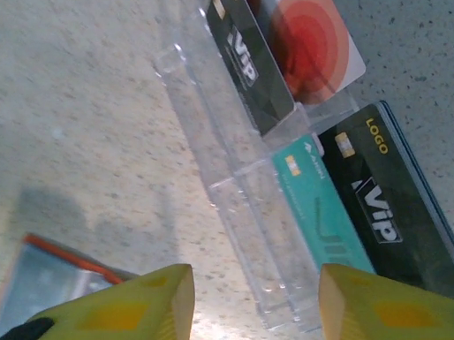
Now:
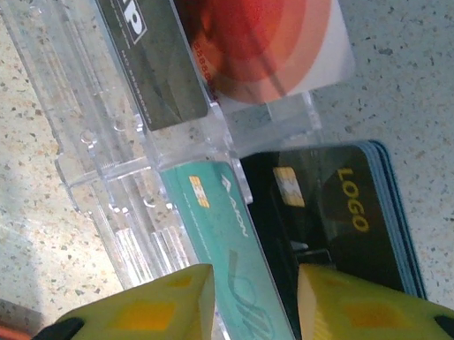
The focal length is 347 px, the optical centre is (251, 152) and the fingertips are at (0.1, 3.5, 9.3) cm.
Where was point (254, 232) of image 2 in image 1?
[328, 174]
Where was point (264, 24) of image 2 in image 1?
[319, 58]
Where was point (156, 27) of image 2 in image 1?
[263, 72]
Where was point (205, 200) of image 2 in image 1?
[296, 169]
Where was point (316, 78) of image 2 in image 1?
[348, 78]
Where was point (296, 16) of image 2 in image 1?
[333, 50]
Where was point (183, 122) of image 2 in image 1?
[280, 121]
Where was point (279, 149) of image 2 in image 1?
[336, 123]
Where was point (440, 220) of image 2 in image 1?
out of view
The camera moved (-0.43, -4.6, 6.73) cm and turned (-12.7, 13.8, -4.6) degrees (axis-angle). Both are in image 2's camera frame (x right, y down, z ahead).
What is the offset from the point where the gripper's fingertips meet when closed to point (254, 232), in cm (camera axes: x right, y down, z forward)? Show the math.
Same point in image 1: (328, 174)
Lens distortion: small
Corrected for the turn = (328, 174) rotated by (12.7, -13.8, 4.6) degrees = (244, 99)
Disparity in y = 99 - 232 = -133 px
Pixels from centre = 99 - 152 = -53 px
Depth = (focal length * move down - pixels from centre * move ahead) / disparity = (347 * (-4.6) - (-53) * 6.73) / (-133) = (-1596.2 - (-356.69)) / (-133) = -1239.51 / (-133) = 9.3 cm
Right of the camera = (x - centre x) * depth / focal length = (254 - 251) * 9.3 / 347 = 0.1 cm
Down from the camera = (y - centre y) * depth / focal length = (232 - 152) * 9.3 / 347 = 2.1 cm
From the fingertips = (right, down, depth) - fingertips = (0.1, 2.1, 9.3) - (0.1, 3.5, 9.3) = (0.0, -1.4, 0.0) cm
Is that point where the fingertips would close? maybe
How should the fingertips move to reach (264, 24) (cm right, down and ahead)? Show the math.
Same point in image 1: (319, 58)
Lens distortion: small
Corrected for the turn = (319, 58) rotated by (12.7, -13.8, 4.6) degrees = (248, -26)
Disparity in y = -26 - 24 = -50 px
Pixels from centre = -26 - 152 = -178 px
Depth = (focal length * move down - pixels from centre * move ahead) / disparity = (347 * (-4.6) - (-178) * 6.73) / (-50) = (-1596.2 - (-1197.94)) / (-50) = -398.26 / (-50) = 8.0 cm
Right of the camera = (x - centre x) * depth / focal length = (264 - 251) * 8.0 / 347 = 0.3 cm
Down from the camera = (y - centre y) * depth / focal length = (24 - 152) * 8.0 / 347 = -3.0 cm
From the fingertips = (right, down, depth) - fingertips = (0.3, -3.0, 8.0) - (0.1, 3.5, 9.3) = (0.2, -6.5, -1.3) cm
Is that point where the fingertips would close? no
